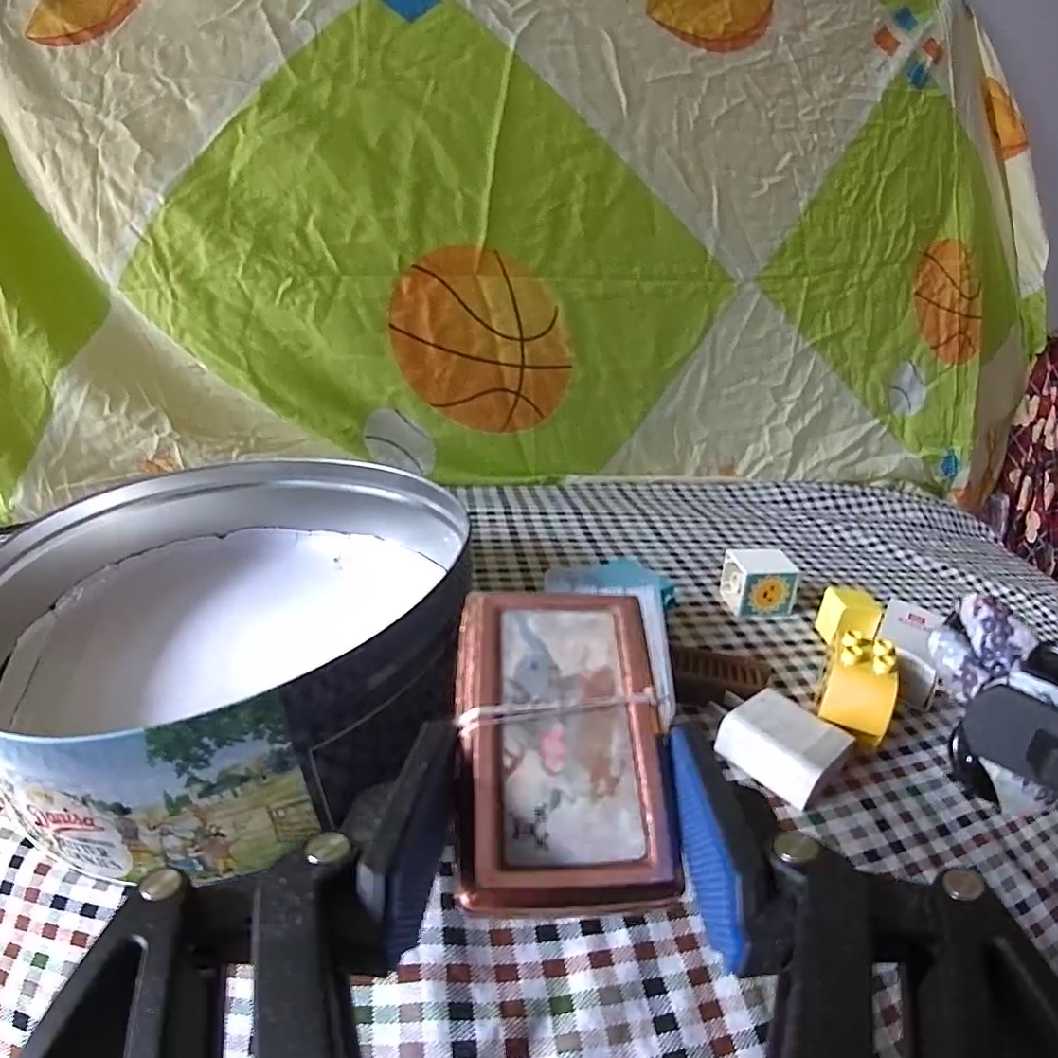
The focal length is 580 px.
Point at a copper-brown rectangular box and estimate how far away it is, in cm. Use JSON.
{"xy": [565, 827], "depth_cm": 10.2}
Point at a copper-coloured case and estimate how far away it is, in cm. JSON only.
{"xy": [492, 887], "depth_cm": 9.4}
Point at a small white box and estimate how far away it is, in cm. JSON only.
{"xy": [776, 741], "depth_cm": 20.8}
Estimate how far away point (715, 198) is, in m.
0.42
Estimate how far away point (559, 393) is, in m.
0.48
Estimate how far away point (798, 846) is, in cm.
7.6
